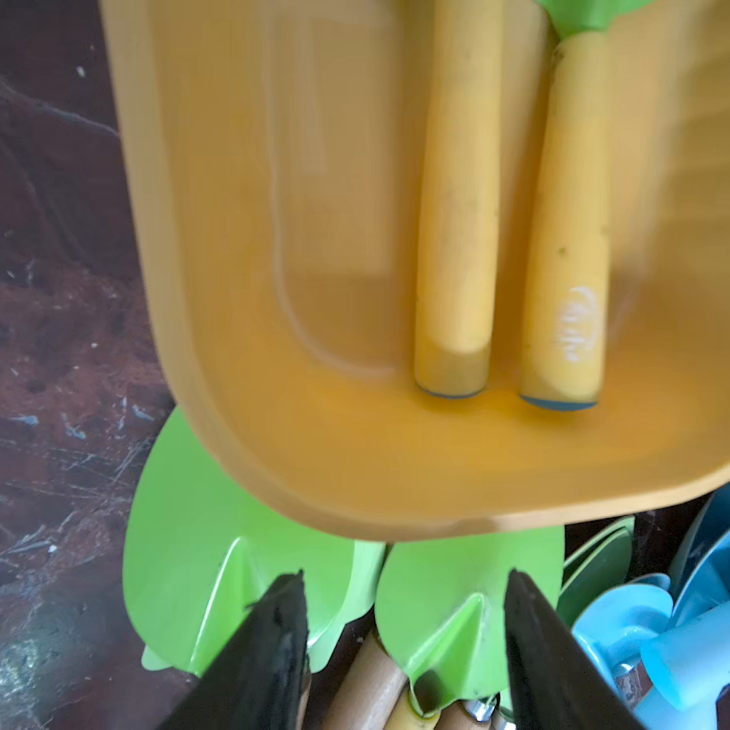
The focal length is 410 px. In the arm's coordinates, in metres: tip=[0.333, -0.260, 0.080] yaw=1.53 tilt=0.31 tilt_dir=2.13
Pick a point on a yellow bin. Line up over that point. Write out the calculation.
Yellow bin: pixel (390, 480)
Where the gripper would land: (359, 453)
Error right in the image ≈ 0.001 m
Error up in the image ≈ 0.019 m, after correcting for the viewing angle (in raw pixels, the point is below the landing spot)
Image right, in the arm's axes = (cos(yaw), sin(yaw)) = (cos(1.53), sin(1.53)) = (0.041, 0.999)
Image up, in the arm's axes = (-sin(yaw), cos(yaw)) = (-0.999, 0.041)
Move = error right * image right + error up * image up = 0.001 * (0.041, 0.999) + 0.019 * (-0.999, 0.041) = (-0.019, 0.002) m
Goal = tip + move = (0.333, -0.260) + (-0.019, 0.002) = (0.314, -0.258) m
Distance to move = sqrt((-0.019)^2 + 0.002^2) = 0.019 m
Lined up already (within 0.02 m)? 0.019 < 0.02, so yes
